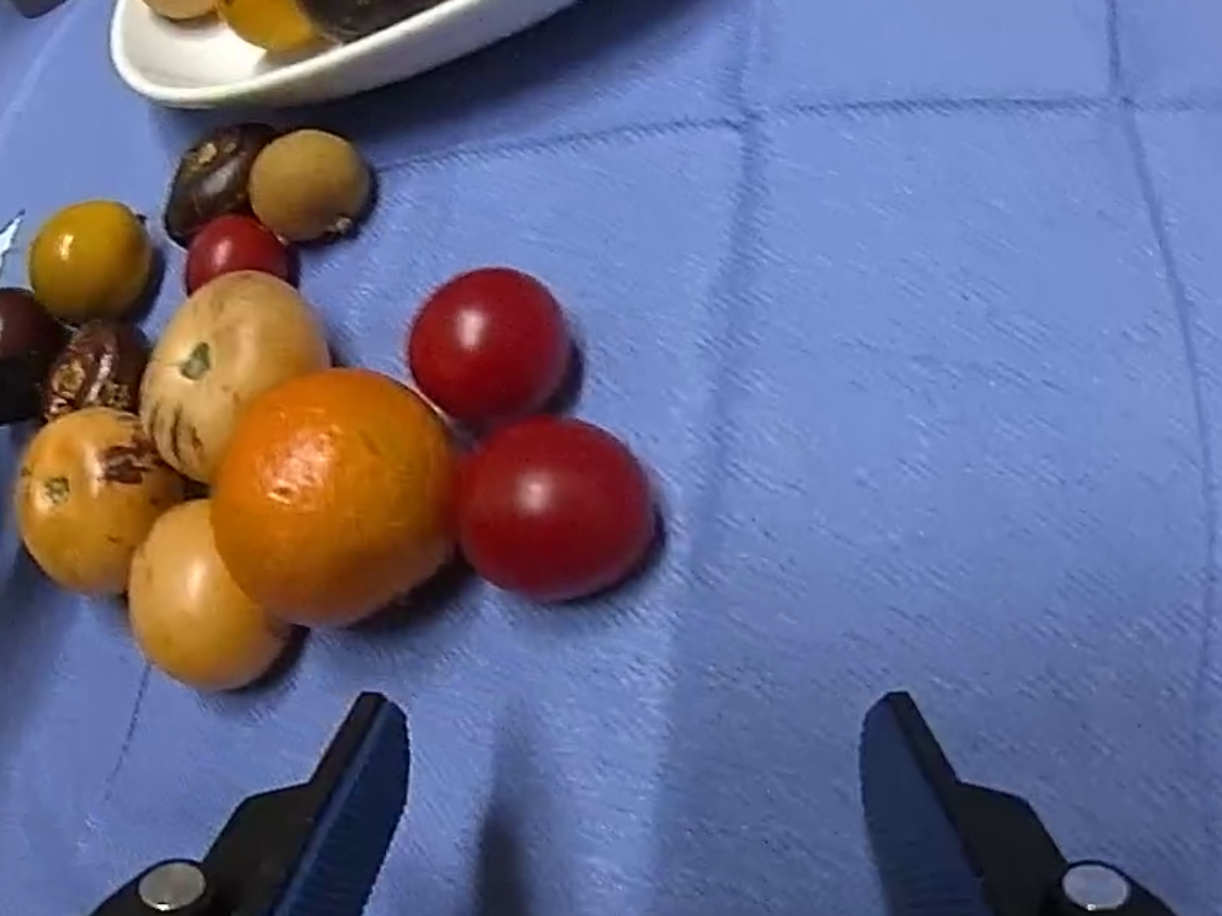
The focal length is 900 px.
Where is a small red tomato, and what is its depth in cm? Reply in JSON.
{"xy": [552, 506], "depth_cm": 14.1}
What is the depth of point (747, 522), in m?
0.15
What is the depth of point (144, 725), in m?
0.18
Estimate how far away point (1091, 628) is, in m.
0.13
